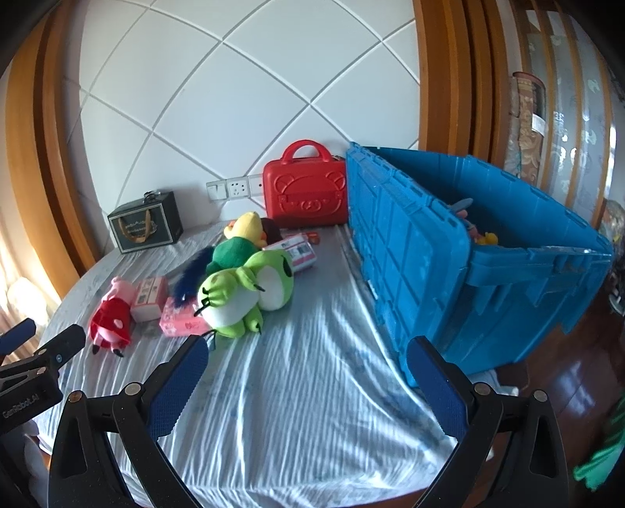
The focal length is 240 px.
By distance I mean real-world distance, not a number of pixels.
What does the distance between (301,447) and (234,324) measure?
254 mm

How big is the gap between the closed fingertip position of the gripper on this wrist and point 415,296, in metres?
0.15

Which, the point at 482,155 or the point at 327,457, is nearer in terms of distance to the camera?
the point at 327,457

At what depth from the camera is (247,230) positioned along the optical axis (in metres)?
0.59

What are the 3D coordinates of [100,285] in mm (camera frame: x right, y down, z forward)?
(-714, 68, 600)

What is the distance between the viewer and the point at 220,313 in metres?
0.40

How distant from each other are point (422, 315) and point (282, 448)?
269mm

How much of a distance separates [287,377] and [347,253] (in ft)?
1.30

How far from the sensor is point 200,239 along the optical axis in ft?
2.67

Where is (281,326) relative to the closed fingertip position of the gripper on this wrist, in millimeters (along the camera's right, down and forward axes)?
(-55, 85, 350)

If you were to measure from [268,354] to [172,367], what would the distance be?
1.200ft

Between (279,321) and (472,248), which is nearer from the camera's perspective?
(472,248)

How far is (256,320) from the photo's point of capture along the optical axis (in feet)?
1.49

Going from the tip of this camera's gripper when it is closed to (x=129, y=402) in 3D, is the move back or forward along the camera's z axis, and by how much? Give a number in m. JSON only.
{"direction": "back", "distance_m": 0.075}

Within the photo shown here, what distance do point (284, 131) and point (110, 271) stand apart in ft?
2.70

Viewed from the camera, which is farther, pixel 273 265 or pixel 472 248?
pixel 273 265

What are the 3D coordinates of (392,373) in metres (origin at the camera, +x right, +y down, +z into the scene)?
(0.146, 0.185, 0.367)

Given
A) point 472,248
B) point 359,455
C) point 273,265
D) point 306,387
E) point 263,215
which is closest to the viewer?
point 472,248

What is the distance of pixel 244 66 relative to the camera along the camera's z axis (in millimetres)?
596

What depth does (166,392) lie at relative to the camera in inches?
2.63

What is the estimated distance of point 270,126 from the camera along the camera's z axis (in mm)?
745

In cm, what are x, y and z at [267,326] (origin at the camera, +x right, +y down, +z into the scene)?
(-8.2, 12.3, 47.9)

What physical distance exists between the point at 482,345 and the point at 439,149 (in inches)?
32.47

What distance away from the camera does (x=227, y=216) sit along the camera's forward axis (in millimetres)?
908

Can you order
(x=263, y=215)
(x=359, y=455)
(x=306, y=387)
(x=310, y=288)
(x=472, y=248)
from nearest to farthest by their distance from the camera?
(x=472, y=248)
(x=359, y=455)
(x=306, y=387)
(x=310, y=288)
(x=263, y=215)

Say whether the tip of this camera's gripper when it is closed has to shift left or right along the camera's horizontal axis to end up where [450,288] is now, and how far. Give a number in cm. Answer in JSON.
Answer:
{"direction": "right", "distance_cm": 11.7}

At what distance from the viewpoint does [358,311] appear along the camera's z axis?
0.50 meters
